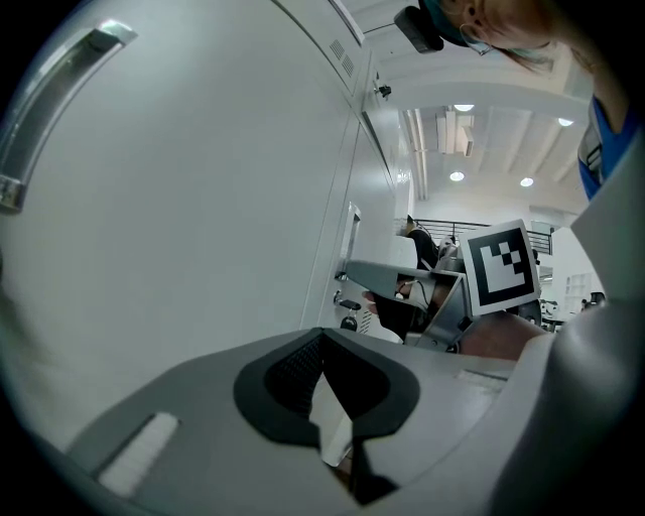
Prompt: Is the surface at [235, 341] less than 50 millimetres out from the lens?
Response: no

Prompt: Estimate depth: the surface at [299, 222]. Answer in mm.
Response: 130 millimetres

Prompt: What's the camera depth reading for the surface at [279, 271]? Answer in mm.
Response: 119 millimetres

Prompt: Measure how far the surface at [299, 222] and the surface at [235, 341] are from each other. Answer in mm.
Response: 107 millimetres

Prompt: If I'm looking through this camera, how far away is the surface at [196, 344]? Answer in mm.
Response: 69 millimetres

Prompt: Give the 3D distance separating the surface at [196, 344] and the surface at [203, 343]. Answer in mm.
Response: 5 millimetres

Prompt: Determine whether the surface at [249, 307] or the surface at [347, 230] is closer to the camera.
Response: the surface at [249, 307]

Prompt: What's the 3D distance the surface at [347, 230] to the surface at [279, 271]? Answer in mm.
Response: 114 millimetres

